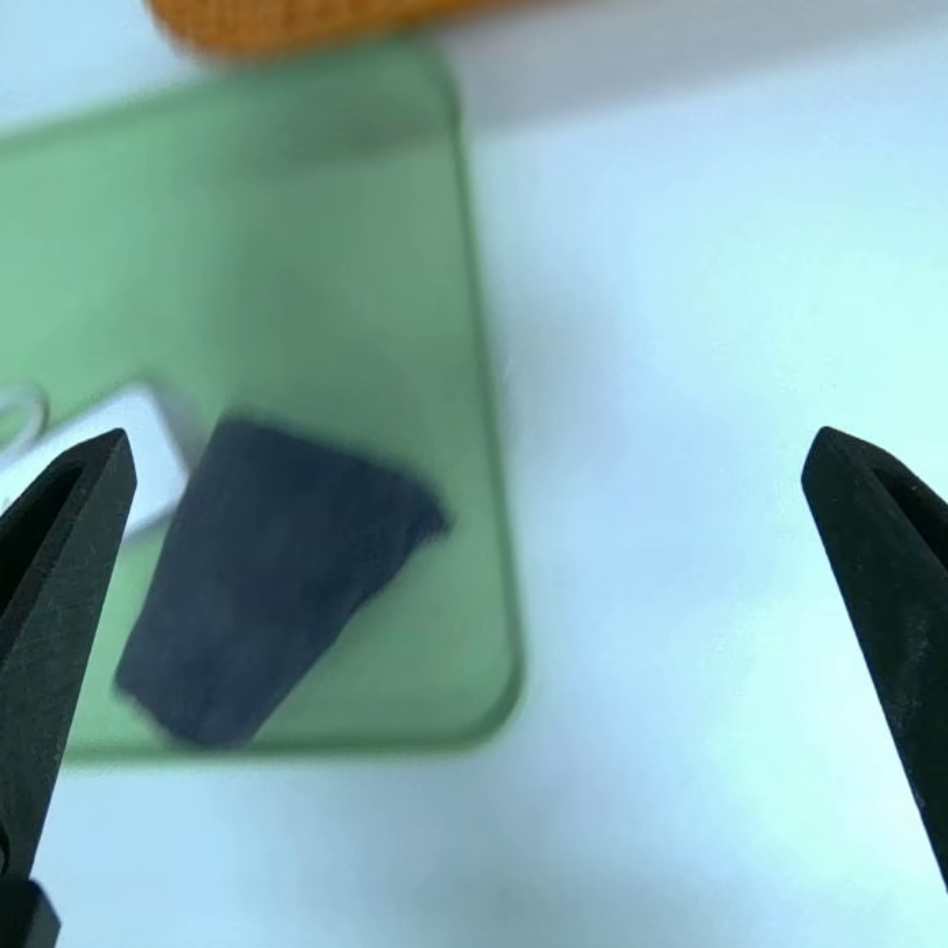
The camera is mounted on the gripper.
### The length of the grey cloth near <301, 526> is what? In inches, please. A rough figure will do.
Approx. 5 in.

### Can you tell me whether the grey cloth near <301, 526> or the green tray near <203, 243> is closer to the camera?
The grey cloth.

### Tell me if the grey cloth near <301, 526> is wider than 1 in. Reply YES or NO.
YES.

